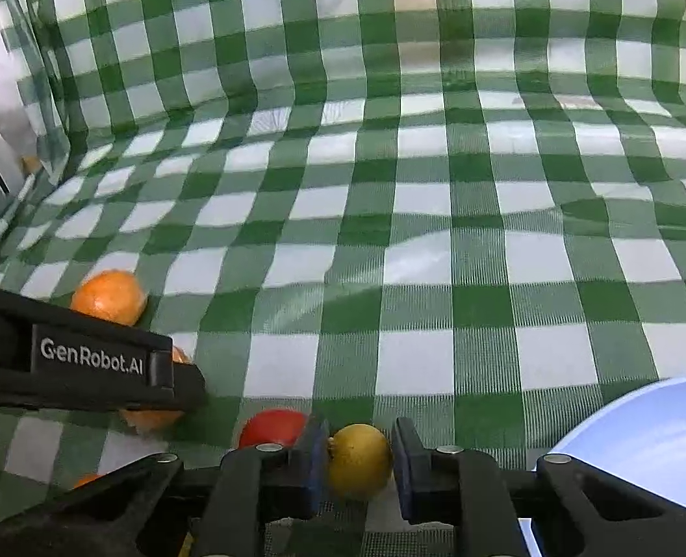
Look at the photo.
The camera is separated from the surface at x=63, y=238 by 30.6 centimetres.
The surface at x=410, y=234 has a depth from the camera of 25.2 centimetres.
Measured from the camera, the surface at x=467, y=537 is 6.2 centimetres away.
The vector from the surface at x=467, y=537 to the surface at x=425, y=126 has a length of 29.5 centimetres.
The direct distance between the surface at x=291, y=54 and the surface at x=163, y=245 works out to 19.3 centimetres.
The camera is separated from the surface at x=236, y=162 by 33.3 centimetres.
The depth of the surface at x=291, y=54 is 36.2 centimetres.
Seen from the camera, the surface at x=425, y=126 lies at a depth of 31.7 centimetres.
